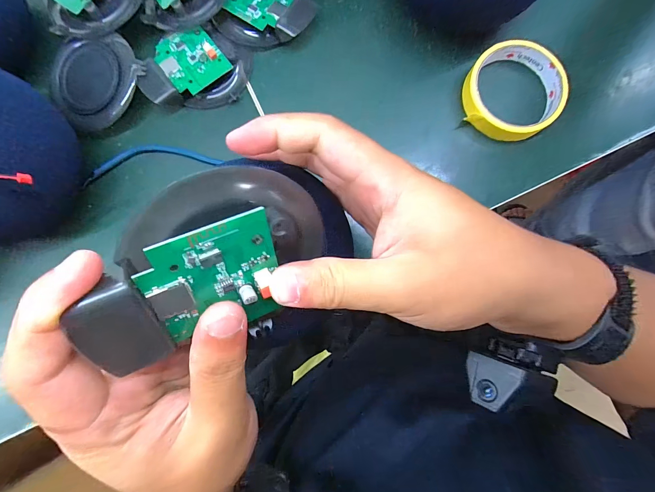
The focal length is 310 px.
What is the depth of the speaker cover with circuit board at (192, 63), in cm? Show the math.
Opposite edges: (137, 78), (248, 78)
Real span ≈ 10.2 cm
Span in the image = 248 − 137 = 111 px
Distance = focal length × real span / span in the image = 310 × 10.2 / 111 = 28.5 cm
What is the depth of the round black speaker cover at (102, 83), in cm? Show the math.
Opposite edges: (97, 37), (97, 132)
Real span ≈ 8.6 cm
Span in the image = 132 − 37 = 95 px
Distance = focal length × real span / span in the image = 310 × 8.6 / 95 = 28.1 cm
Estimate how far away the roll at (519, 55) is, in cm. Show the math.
Opposite edges: (461, 90), (569, 90)
Real span ≈ 10.0 cm
Span in the image = 569 − 461 = 108 px
Distance = focal length × real span / span in the image = 310 × 10.0 / 108 = 28.7 cm
